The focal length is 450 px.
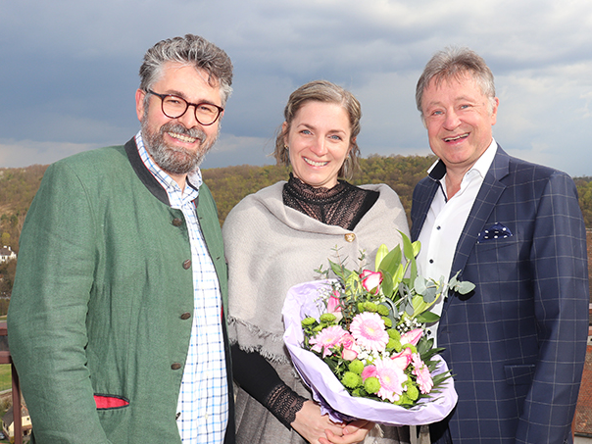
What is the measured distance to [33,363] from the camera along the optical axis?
1.15m

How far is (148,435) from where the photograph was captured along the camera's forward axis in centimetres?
134

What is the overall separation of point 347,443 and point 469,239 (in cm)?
86

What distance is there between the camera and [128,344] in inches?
51.6

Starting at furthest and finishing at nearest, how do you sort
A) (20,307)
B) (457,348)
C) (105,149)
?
(457,348), (105,149), (20,307)

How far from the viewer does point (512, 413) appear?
167cm

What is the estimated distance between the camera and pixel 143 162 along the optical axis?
4.92 feet

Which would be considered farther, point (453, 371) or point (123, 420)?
point (453, 371)

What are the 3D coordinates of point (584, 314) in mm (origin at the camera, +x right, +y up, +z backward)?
(994, -317, -1550)

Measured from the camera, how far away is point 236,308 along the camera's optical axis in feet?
5.67

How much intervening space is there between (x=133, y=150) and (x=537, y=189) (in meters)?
1.43

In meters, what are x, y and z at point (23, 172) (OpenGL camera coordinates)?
(-27.51, 4.95, -46.30)

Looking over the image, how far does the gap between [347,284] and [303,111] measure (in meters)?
0.85

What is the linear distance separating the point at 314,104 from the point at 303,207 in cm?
43

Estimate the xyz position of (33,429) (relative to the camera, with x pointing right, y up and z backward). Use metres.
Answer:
(-0.70, -0.55, -1.22)

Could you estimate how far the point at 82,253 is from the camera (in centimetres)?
120

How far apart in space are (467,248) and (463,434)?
2.36 feet

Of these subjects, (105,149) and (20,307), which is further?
(105,149)

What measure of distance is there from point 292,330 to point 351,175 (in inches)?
37.2

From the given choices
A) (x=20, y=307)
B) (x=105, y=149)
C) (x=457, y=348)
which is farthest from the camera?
(x=457, y=348)

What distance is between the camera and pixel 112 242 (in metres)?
1.29

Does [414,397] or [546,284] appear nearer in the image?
[414,397]

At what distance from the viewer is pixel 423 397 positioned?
132cm
